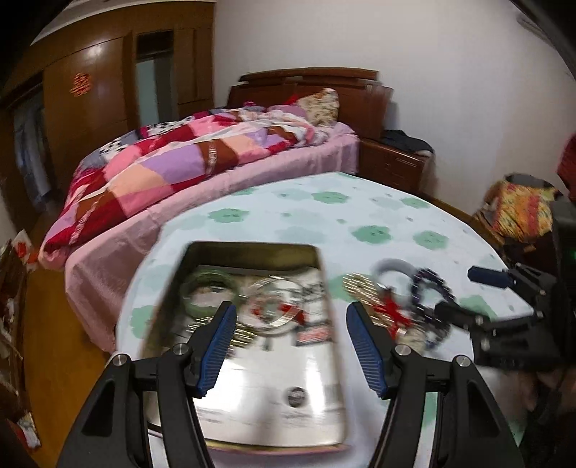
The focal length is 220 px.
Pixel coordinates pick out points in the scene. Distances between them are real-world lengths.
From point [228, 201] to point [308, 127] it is 43.9 inches.
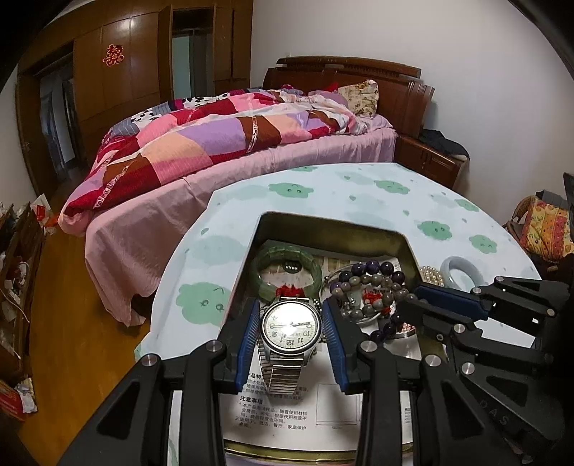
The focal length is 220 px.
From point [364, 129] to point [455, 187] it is 33.2 inches.
